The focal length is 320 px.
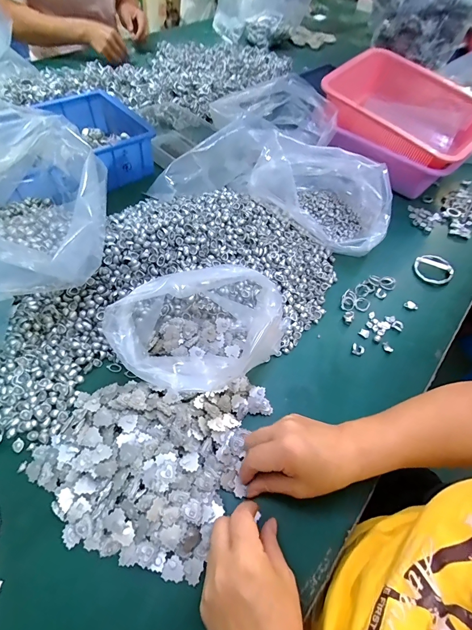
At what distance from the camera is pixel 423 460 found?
12.21 inches

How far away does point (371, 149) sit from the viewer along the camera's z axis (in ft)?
1.95

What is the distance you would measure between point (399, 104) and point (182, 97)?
0.47 metres

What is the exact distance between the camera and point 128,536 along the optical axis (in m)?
0.29

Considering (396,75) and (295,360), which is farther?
(396,75)

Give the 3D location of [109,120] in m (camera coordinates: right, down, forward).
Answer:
(-0.270, -0.414, 0.682)

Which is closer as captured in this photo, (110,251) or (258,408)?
(258,408)

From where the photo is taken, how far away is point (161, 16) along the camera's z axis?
7.017 ft

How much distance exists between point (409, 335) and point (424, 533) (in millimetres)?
277

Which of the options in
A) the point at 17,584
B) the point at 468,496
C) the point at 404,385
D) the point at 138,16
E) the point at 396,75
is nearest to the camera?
the point at 468,496

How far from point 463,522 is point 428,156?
1.725ft

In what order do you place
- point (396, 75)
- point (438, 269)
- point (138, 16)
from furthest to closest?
point (138, 16) > point (396, 75) > point (438, 269)

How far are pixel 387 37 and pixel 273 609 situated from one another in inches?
38.18

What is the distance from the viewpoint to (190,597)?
0.921 feet

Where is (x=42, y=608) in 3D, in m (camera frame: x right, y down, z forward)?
(-0.164, 0.247, 0.271)

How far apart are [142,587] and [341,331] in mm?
360

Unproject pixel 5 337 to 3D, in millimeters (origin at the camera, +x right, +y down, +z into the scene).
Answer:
(-280, 27, 389)

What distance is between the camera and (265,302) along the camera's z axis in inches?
12.58

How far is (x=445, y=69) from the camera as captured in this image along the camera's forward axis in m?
0.60

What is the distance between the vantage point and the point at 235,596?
233mm

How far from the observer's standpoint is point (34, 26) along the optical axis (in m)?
0.87

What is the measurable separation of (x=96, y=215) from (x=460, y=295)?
549 mm

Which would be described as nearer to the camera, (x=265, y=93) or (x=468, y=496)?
(x=468, y=496)
